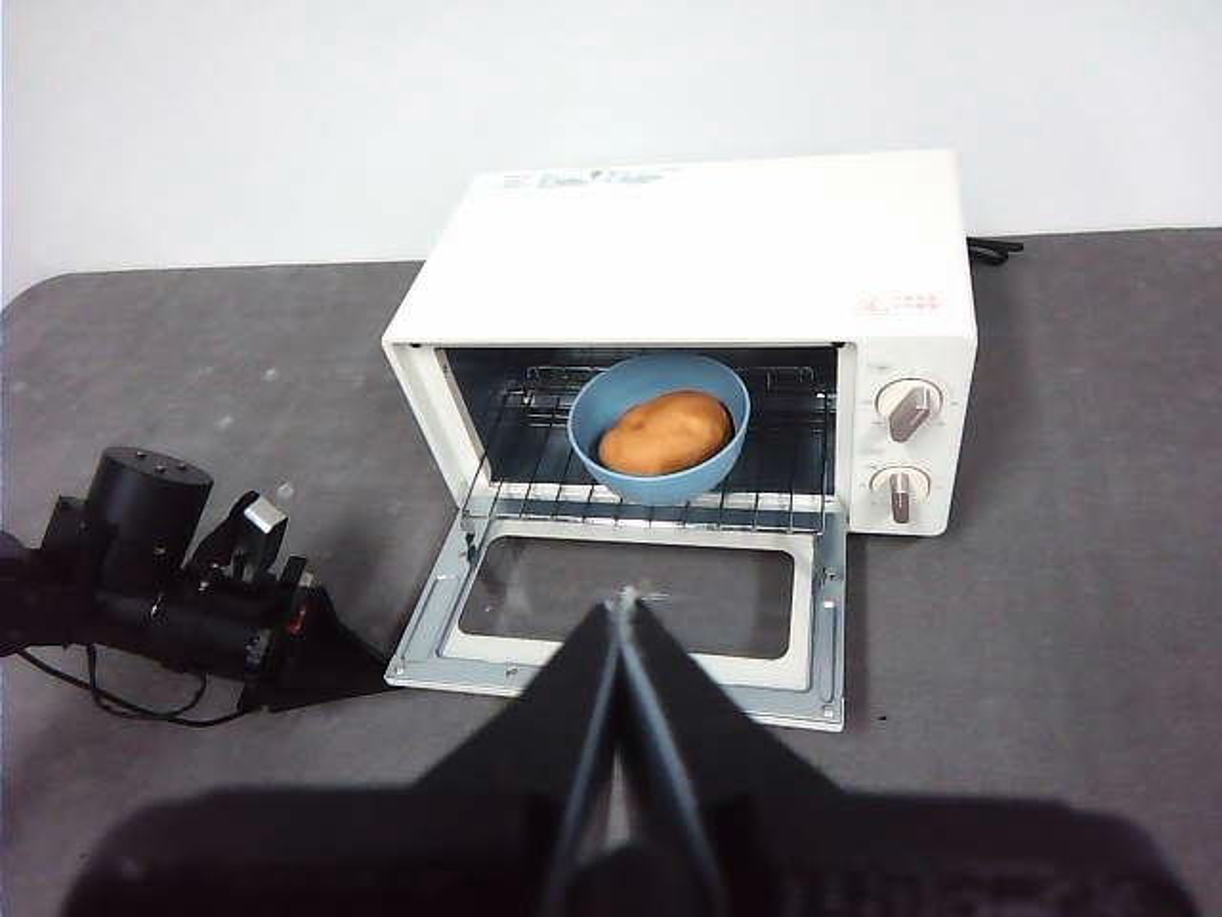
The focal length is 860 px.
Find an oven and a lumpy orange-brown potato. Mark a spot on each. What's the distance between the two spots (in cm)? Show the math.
Oven: pixel (825, 285), depth ~ 51.6 cm
Lumpy orange-brown potato: pixel (673, 430), depth ~ 55.1 cm
Gap across the image ~ 12.4 cm
Depth gap = 55.1 - 51.6 = 3.5 cm
Distance = sqrt(gap across the image**2 + depth gap**2) = sqrt(12.4**2 + 3.5**2) = 12.9 cm
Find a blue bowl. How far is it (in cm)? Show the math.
Pixel: (634, 381)
Edge pixels: (568, 429), (745, 429)
Span in the image = 745 - 568 = 177 px
True span ~ 11.8 cm
Depth = focal length * true span / span in the image = 860 * 11.8 / 177 = 57.3 cm
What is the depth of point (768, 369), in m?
0.66
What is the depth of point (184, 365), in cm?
89.6
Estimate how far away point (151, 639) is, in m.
0.50
